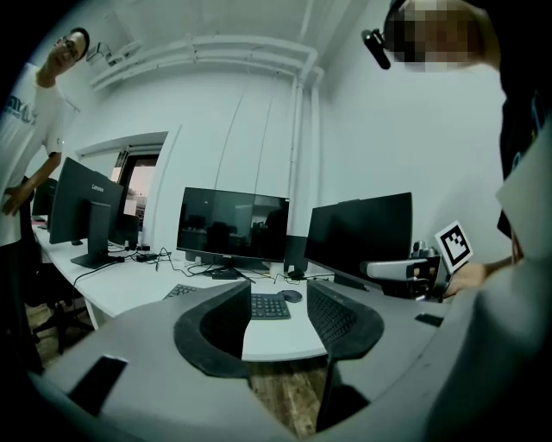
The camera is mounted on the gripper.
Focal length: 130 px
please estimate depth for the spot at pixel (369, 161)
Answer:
approx. 0.738 metres
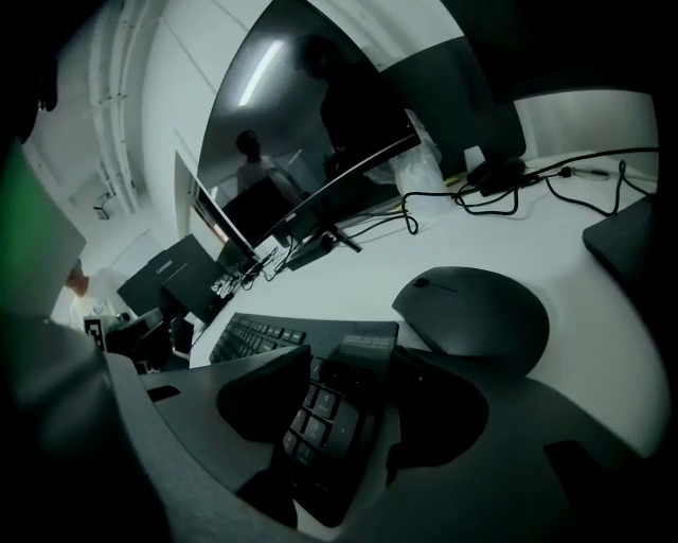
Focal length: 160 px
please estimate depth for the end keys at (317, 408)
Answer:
approx. 0.088 metres
